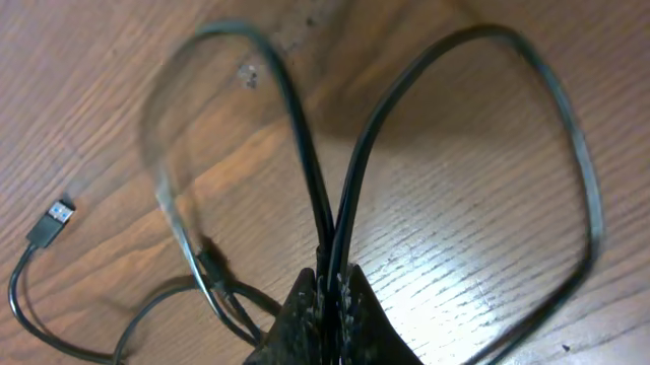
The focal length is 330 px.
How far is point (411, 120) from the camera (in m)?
0.160
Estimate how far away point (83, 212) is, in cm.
22.8
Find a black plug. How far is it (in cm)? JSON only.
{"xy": [51, 222], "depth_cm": 23.2}
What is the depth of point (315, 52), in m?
0.169
